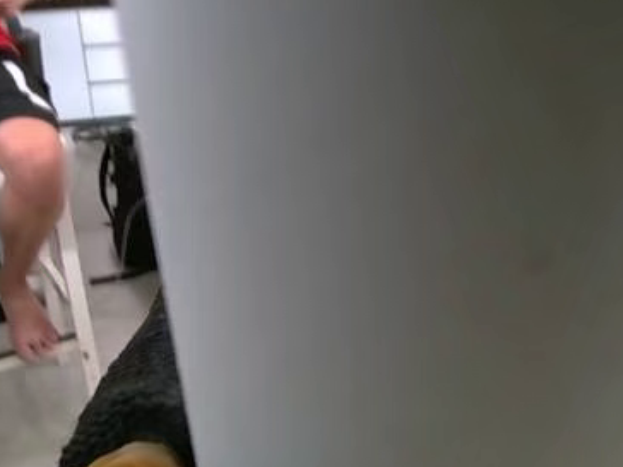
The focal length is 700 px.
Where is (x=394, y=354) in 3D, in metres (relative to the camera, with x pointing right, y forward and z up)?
(0.006, 0.053, -0.009)

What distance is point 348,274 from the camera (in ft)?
0.167

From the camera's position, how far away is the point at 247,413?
61 millimetres

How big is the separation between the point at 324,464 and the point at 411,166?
0.091ft

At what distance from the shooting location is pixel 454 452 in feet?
0.182

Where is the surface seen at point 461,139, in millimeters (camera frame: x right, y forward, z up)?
(10, 44, 6)

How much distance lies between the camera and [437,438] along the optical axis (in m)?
0.055

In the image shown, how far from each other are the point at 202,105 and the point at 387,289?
0.019 metres

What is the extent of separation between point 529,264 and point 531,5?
0.017 metres

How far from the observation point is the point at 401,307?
51 mm

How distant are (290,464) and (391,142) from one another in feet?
0.101

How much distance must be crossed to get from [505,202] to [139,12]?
30 millimetres

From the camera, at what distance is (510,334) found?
5.0cm

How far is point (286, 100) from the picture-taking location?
1.84 inches

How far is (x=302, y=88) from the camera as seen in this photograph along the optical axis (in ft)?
0.151

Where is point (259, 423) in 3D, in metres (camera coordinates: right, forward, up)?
(-0.004, 0.061, -0.016)

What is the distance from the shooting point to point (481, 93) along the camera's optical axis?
43mm
